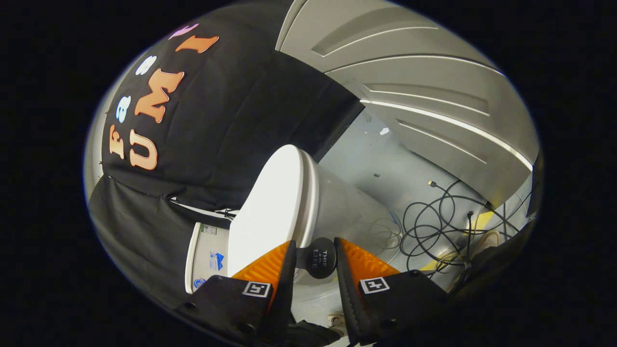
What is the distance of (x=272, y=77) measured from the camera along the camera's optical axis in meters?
0.689

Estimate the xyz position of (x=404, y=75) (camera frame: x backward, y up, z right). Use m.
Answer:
(-0.124, 0.141, 0.112)

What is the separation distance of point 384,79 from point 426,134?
0.150 metres

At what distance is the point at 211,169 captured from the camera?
1.043 m

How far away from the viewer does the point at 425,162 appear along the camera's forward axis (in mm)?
418

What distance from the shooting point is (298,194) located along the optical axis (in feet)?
0.533

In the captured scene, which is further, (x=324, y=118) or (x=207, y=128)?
(x=324, y=118)

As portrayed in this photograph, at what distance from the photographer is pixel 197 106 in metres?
0.630

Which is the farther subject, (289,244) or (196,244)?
(196,244)

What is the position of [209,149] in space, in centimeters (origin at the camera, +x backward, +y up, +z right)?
(-89.8, 21.5, -72.3)

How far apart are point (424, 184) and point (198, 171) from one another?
141.2 centimetres

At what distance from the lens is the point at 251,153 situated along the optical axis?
3.535 ft

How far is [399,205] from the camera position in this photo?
451 mm

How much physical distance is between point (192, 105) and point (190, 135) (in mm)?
244

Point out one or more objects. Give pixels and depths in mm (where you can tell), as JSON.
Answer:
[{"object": "seat", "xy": [309, 193], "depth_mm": 170}, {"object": "shoe", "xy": [337, 319]}, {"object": "pale panelled door", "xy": [424, 86], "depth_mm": 115}, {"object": "yellow strip", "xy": [484, 221]}, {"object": "tank", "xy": [205, 255], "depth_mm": 345}, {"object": "black cloth wall", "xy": [232, 120], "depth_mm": 816}]

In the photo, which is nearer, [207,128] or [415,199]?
[415,199]

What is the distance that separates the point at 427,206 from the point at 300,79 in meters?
0.954

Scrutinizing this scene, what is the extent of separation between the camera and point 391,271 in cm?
7.3
